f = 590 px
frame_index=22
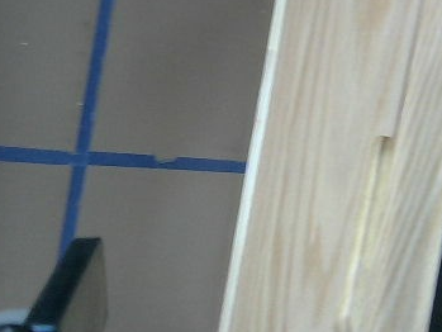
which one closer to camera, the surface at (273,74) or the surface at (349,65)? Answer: surface at (349,65)
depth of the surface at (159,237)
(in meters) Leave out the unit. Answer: 0.447
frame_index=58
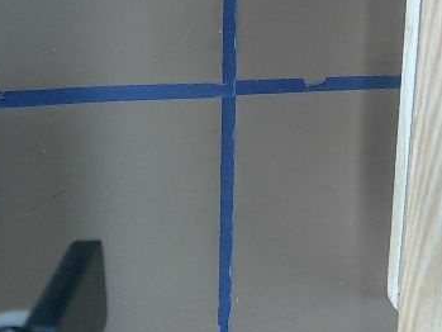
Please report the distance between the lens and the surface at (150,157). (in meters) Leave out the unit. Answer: 0.379
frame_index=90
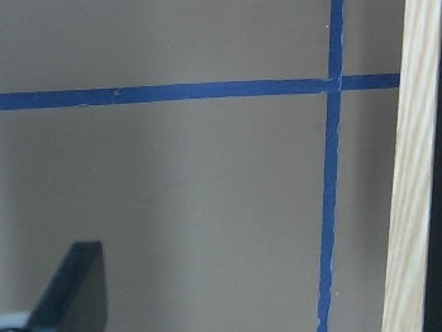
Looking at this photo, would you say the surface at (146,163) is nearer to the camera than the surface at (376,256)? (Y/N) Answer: Y
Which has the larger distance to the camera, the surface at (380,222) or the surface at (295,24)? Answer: surface at (380,222)
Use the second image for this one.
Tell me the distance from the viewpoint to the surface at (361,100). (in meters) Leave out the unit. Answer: 0.410
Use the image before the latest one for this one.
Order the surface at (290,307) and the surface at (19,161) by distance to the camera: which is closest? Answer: surface at (19,161)
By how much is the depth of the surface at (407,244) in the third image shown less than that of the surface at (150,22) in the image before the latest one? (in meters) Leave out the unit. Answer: 0.128
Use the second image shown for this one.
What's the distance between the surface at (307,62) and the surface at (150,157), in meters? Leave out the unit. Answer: 0.121
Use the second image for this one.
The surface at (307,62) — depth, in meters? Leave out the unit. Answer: 0.390
